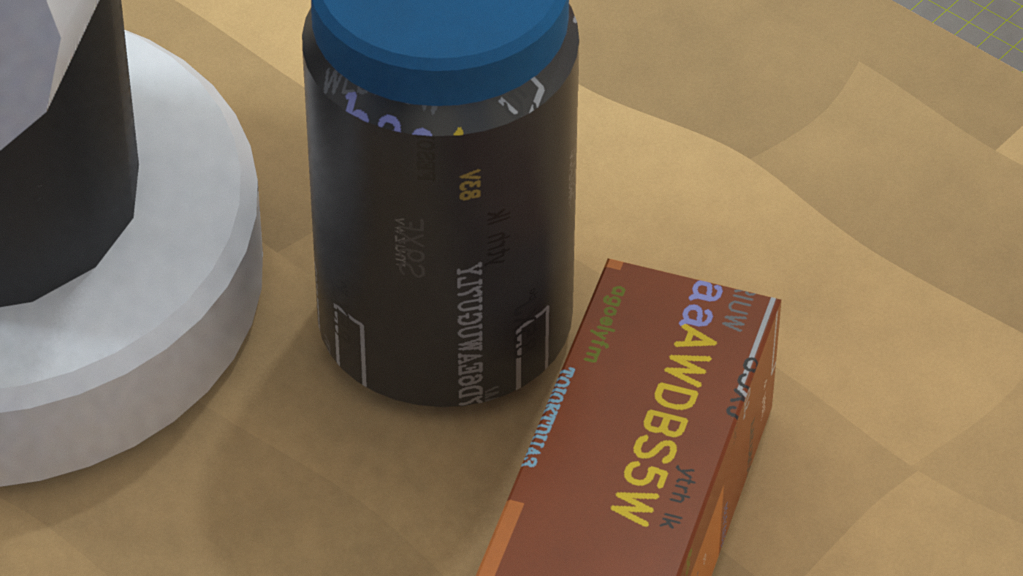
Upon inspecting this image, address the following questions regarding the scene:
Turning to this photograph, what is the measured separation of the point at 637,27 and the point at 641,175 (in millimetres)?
57

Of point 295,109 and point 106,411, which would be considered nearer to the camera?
point 106,411

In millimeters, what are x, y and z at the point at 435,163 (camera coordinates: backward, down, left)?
(-804, -28, 17)

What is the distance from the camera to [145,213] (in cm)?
87.1

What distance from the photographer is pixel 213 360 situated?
869 mm

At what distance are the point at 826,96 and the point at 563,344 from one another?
0.119 meters

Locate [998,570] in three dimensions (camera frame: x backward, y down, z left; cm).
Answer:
(-84.1, 6.7, -11.6)

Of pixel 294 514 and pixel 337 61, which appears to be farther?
pixel 294 514

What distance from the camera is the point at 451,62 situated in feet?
2.578

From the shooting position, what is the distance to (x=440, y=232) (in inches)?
32.32

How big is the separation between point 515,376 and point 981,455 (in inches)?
4.57

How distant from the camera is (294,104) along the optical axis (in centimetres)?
94.6

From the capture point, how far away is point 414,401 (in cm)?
86.7

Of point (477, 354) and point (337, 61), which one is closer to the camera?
point (337, 61)

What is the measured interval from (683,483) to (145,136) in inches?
6.95

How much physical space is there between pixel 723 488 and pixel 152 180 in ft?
0.547

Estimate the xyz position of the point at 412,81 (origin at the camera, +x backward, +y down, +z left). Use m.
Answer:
(-0.789, -0.046, 0.022)

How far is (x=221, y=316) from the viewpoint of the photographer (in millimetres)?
864

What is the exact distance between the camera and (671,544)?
0.793 meters

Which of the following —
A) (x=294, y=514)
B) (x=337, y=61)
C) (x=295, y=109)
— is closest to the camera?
(x=337, y=61)

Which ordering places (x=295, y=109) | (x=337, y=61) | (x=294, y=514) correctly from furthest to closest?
(x=295, y=109)
(x=294, y=514)
(x=337, y=61)

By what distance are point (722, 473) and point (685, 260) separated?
106mm

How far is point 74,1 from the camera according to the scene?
29.45 inches
